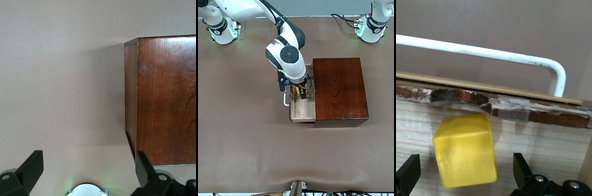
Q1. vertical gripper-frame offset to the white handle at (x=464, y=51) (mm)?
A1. up by 101

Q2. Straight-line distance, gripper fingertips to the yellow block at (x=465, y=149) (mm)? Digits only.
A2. 41

